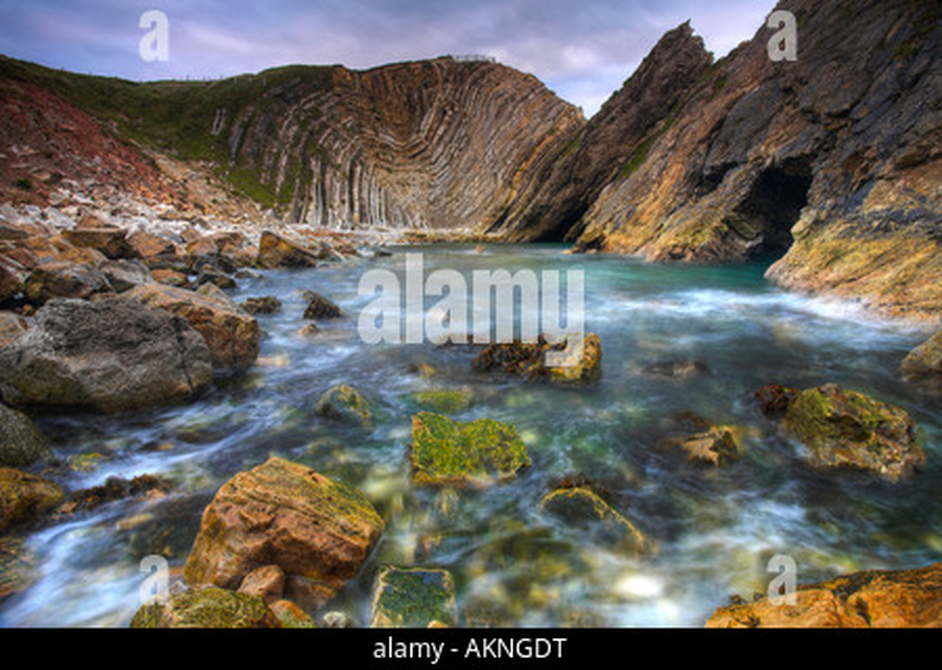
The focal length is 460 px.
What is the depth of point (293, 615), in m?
2.455
